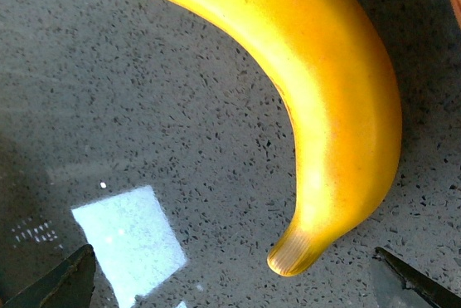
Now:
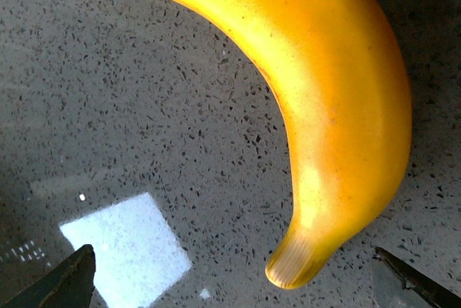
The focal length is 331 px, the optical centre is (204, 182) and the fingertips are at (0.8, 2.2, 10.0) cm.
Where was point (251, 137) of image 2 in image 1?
[263, 141]
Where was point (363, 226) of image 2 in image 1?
[355, 225]
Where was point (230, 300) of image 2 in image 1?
[233, 285]
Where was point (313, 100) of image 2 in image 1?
[320, 115]
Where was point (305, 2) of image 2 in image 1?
[318, 34]
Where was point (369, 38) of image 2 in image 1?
[369, 68]
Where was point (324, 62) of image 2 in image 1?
[331, 85]
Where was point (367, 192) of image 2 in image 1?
[360, 196]
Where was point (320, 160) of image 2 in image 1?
[322, 166]
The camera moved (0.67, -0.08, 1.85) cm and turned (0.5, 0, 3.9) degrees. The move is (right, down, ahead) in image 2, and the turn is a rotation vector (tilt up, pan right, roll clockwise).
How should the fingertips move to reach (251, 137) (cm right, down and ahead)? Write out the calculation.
Same point in image 1: (263, 141)
Lens distortion: small
Without the rotation = (263, 141) rotated by (-0.5, 0, -3.9) degrees = (260, 140)
Shift in x = 260 - 251 = 9 px, too small to triangulate
Estimated depth ~ 14.4 cm
Right of the camera = (x - centre x) * depth / focal length = (251 - 204) * 14.4 / 331 = 2.0 cm
Down from the camera = (y - centre y) * depth / focal length = (137 - 182) * 14.4 / 331 = -2.0 cm
Offset = (right, down, depth) - fingertips = (2.0, -2.0, 14.4) - (0.8, 2.2, 10.0) = (1.2, -4.2, 4.4) cm
Between the fingers? no
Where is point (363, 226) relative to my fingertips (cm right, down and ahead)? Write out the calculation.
Same point in image 1: (355, 225)
Lens distortion: small
Without the rotation = (355, 225) rotated by (-0.5, 0, -3.9) degrees = (358, 218)
Shift in y = 218 - 226 = -8 px, too small to triangulate
Estimated depth ~ 10.8 cm
Right of the camera = (x - centre x) * depth / focal length = (363 - 204) * 10.8 / 331 = 5.2 cm
Down from the camera = (y - centre y) * depth / focal length = (226 - 182) * 10.8 / 331 = 1.4 cm
Offset = (right, down, depth) - fingertips = (5.2, 1.4, 10.8) - (0.8, 2.2, 10.0) = (4.4, -0.8, 0.8) cm
Between the fingers? maybe
